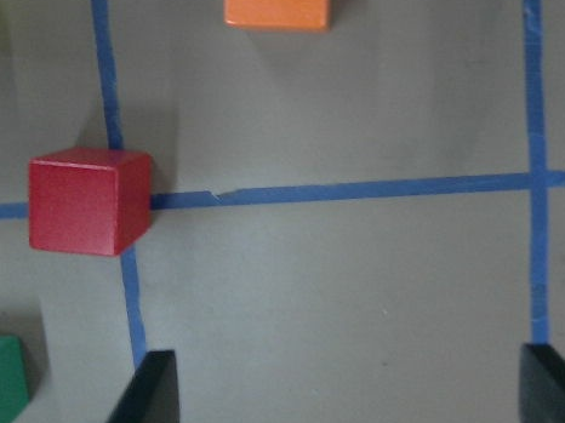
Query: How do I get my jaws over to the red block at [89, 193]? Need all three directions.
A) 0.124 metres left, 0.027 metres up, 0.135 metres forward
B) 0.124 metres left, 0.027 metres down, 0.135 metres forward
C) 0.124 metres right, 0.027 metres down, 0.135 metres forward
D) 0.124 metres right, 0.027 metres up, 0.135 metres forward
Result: A
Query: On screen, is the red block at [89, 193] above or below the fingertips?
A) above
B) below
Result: A
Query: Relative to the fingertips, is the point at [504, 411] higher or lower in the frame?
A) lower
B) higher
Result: A
